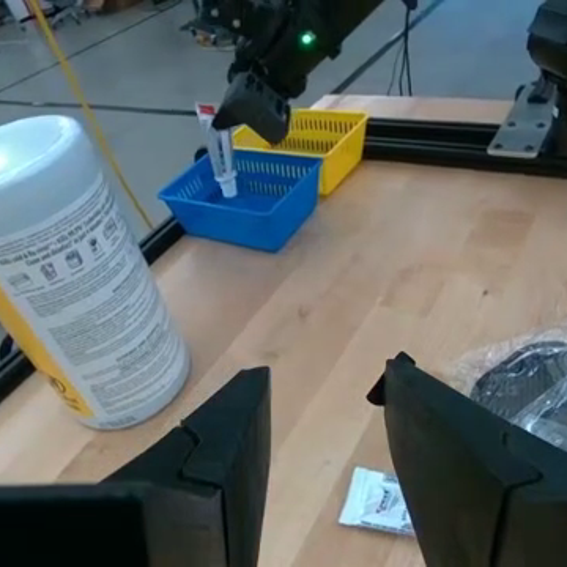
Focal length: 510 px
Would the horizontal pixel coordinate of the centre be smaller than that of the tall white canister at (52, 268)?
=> no
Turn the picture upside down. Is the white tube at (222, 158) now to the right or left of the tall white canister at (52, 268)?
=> left
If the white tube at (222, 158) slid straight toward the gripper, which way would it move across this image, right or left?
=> right
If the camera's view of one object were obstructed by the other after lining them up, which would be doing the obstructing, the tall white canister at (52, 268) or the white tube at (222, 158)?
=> the tall white canister
